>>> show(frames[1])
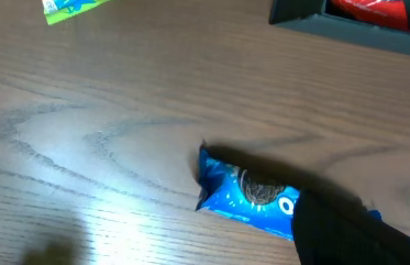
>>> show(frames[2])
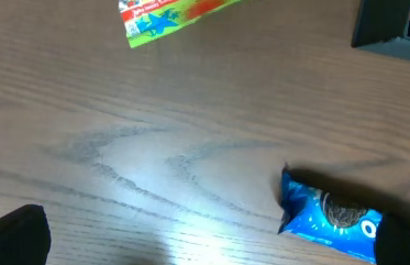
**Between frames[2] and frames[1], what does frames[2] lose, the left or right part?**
right

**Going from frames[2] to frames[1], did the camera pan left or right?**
right

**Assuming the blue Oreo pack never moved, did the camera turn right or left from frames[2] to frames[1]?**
right

